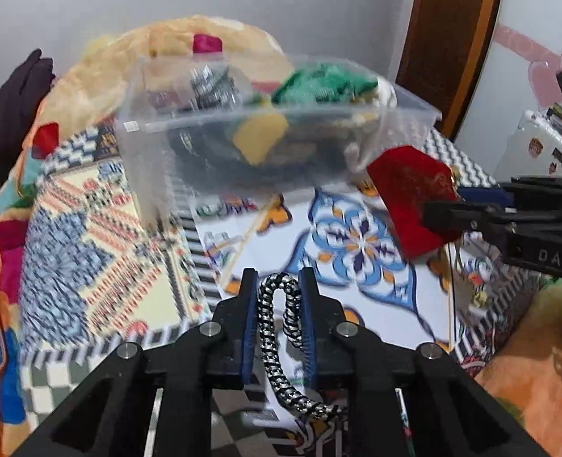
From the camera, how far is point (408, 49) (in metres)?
1.713

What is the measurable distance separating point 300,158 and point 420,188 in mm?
87

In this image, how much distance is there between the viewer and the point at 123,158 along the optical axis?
12.8cm

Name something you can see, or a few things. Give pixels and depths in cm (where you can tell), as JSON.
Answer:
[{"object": "wooden door", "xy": [453, 22], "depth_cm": 121.9}, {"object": "black-and-white braided hair band", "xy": [279, 334]}, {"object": "patterned bedspread", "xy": [110, 258], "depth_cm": 15.1}]

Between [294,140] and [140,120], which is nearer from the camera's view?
[140,120]

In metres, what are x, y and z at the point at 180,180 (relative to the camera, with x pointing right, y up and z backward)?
(-0.063, 0.029, -0.161)

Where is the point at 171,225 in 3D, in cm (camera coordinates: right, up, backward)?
(-7.5, 0.1, -17.8)

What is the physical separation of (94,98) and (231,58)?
0.451 meters

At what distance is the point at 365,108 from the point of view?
170 mm

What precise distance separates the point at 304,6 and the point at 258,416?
1.885m

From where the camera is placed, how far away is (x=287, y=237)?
0.184 m

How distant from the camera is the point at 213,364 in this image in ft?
0.228

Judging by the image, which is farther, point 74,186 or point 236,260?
point 74,186

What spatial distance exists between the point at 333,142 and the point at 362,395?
0.544 ft

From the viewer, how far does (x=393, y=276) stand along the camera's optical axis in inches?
6.70

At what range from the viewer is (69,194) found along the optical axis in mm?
182

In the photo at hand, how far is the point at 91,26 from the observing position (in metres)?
0.840

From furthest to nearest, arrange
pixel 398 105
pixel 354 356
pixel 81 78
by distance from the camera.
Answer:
pixel 81 78 > pixel 398 105 > pixel 354 356
